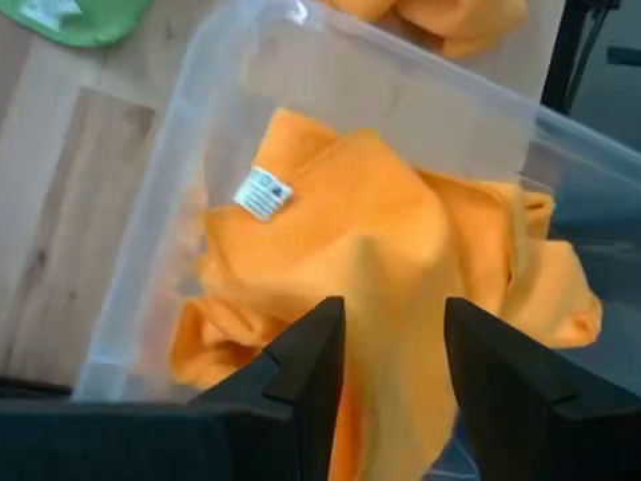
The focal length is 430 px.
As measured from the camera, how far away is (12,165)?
0.899ft

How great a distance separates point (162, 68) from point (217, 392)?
0.275 meters

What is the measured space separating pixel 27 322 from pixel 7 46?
0.164 meters

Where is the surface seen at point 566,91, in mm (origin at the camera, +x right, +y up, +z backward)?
(208, 126, -347)

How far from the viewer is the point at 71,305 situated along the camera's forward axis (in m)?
0.282

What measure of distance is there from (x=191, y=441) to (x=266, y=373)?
32 mm

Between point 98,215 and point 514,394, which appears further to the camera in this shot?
point 98,215

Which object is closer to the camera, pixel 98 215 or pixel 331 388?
pixel 331 388

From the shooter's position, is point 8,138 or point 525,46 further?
point 525,46

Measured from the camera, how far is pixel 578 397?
57 mm

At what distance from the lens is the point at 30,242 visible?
0.277 m

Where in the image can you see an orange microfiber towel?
(390, 289)

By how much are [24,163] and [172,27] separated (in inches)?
4.86

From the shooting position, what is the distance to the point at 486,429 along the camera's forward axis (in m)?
0.078

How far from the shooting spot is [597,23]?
33.3 centimetres

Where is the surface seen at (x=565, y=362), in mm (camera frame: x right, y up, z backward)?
(40, -20, -67)

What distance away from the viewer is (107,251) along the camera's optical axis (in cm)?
28.6

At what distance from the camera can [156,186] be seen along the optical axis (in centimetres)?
15.4
